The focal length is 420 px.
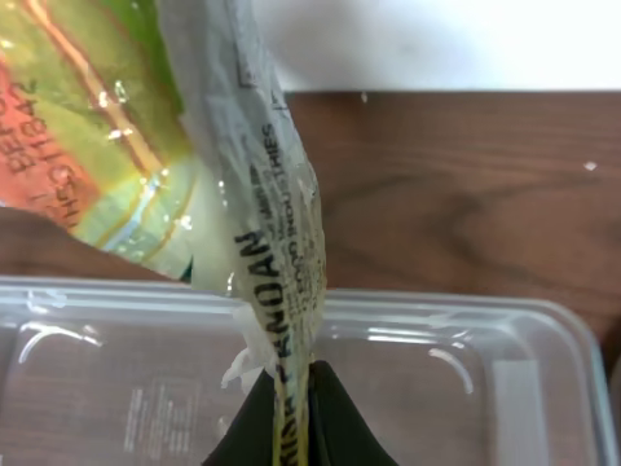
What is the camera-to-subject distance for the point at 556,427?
0.231 m

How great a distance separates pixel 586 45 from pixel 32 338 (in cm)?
39.0

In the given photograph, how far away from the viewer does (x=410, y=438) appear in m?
0.236

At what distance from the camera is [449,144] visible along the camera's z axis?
0.289m

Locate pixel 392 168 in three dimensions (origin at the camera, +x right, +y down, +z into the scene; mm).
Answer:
(55, -44, 288)

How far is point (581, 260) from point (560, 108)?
107 millimetres

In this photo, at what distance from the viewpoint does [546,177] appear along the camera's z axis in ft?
0.904

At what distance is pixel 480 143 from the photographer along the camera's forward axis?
28.7cm

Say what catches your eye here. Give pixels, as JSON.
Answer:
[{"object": "wrapper", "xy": [256, 194]}, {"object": "clear tub", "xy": [75, 387]}]

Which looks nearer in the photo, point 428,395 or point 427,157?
point 428,395

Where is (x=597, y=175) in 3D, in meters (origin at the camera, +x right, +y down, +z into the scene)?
(0.184, -0.037, 0.273)

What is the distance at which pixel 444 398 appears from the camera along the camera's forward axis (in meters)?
0.241

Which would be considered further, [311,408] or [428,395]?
[428,395]

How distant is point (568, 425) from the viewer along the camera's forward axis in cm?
23.1

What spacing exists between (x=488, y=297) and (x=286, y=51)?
19.8 cm

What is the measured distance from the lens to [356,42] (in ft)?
0.840

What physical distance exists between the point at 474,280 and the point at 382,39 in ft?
0.511

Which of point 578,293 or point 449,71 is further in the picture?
point 449,71
